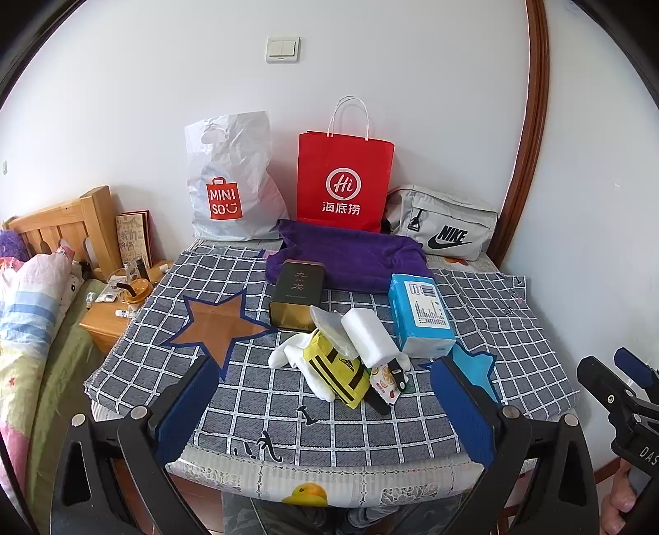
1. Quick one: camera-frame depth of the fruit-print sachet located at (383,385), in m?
~0.322 metres
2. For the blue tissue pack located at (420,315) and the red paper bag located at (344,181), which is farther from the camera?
The red paper bag
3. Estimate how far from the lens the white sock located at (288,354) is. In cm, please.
~35.1 centimetres
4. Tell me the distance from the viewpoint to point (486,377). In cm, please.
~35.3 centimetres
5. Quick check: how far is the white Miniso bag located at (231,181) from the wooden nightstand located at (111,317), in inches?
~22.2 inches
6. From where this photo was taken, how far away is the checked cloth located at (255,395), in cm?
~31.6 centimetres
